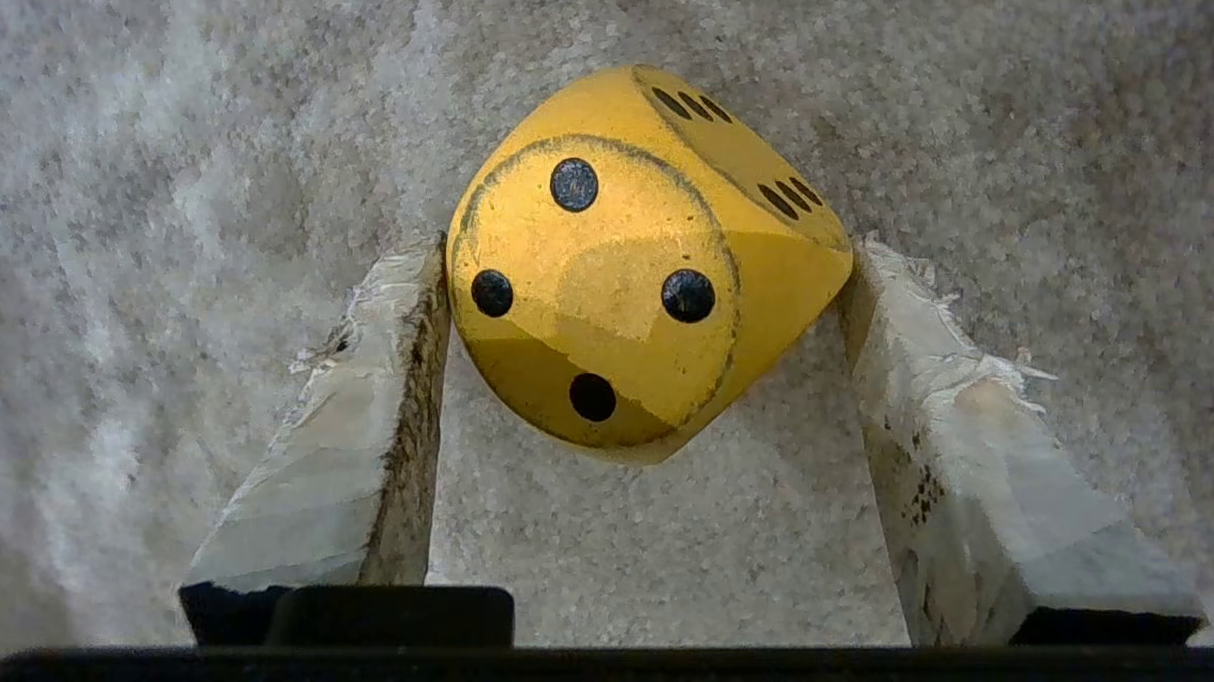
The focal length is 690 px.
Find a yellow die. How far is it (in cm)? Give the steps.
Position in the image: (649, 249)
Endpoints: (504, 140), (748, 385)
Span in pixels = √((748 - 504)² + (385 - 140)²) = 346 px
Real span ≈ 5.0 cm
Distance from the camera = focal length · real span / span in pixels = 690 · 5.0 / 346 = 10.0 cm
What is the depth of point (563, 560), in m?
0.170
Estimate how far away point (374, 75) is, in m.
0.164
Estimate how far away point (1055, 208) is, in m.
0.117
